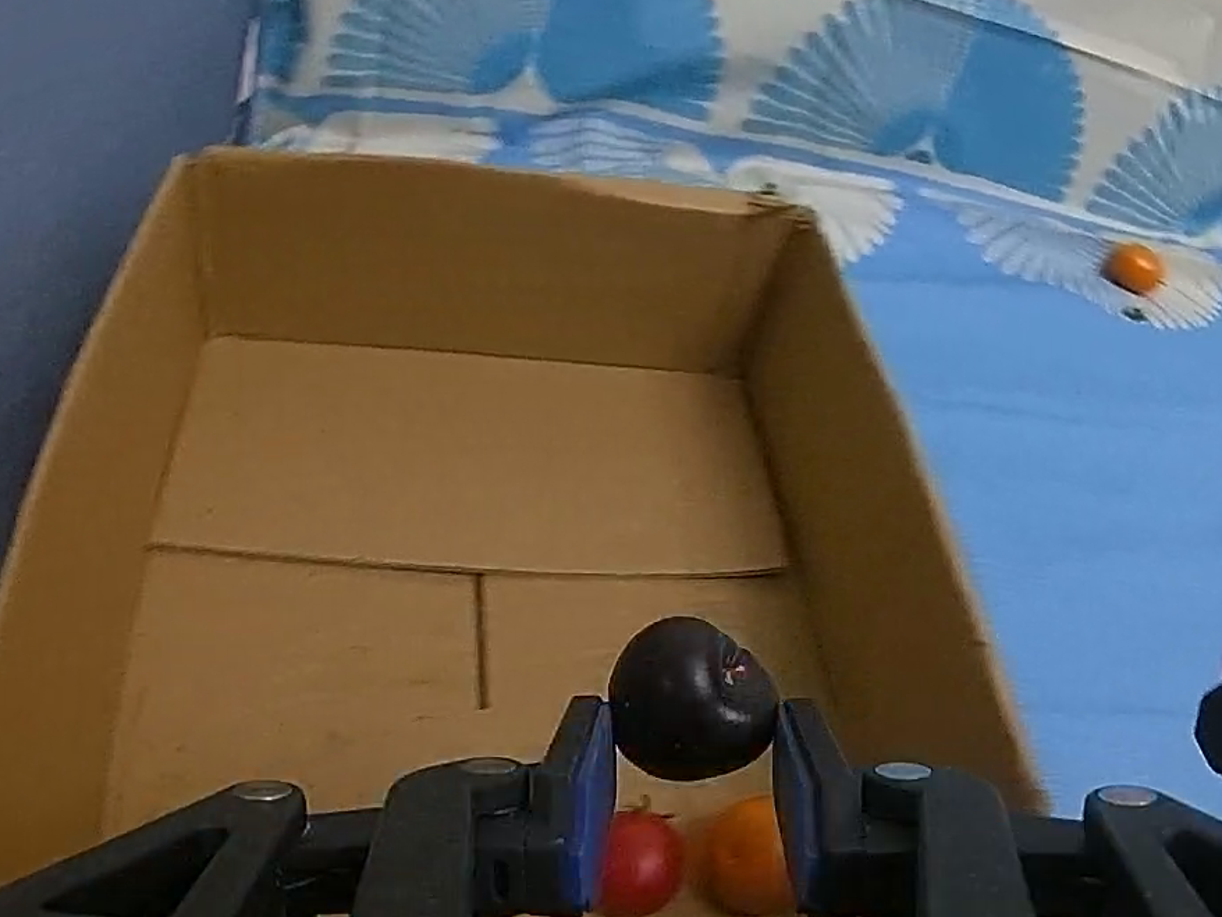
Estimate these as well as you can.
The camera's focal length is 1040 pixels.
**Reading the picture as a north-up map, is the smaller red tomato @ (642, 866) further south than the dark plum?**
yes

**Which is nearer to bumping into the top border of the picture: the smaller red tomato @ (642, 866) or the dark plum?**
the dark plum

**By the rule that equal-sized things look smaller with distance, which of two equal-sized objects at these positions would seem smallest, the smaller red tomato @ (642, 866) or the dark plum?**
the smaller red tomato

